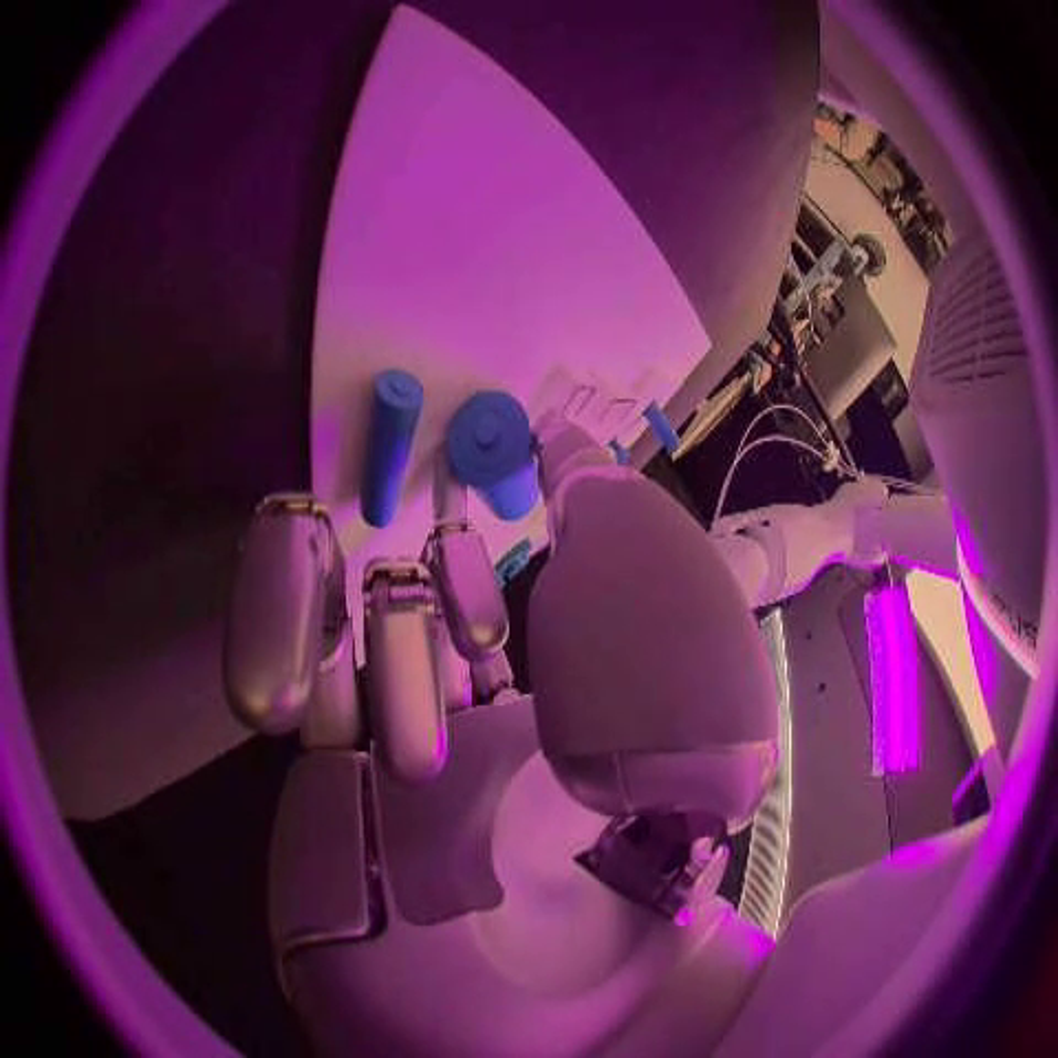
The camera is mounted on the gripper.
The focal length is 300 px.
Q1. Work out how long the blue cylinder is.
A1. 0.056 metres

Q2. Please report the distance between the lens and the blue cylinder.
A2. 0.087 metres

